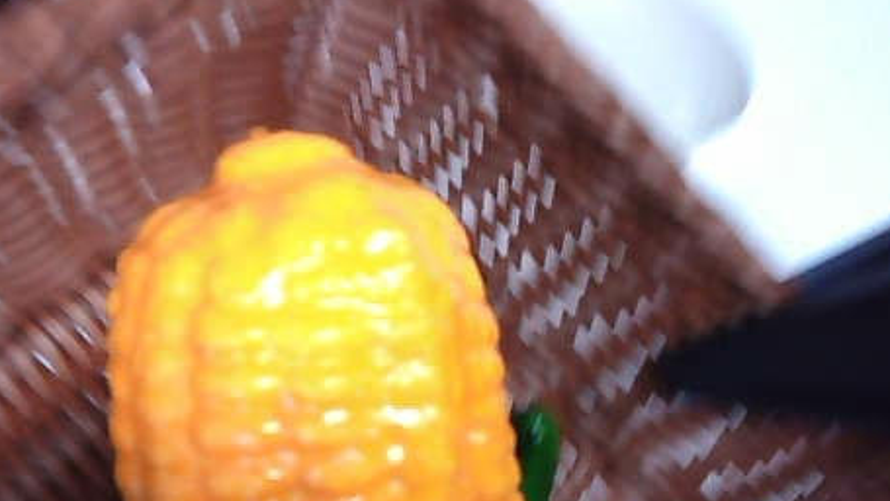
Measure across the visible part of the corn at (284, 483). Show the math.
Real size: about 4.5 cm
Endpoints: (124, 498), (515, 463)
Apparent size = sqrt((515 - 124)^2 + (498 - 463)^2) = 393 px
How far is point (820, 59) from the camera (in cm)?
60.6
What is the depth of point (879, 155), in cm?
55.9
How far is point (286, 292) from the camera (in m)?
0.089
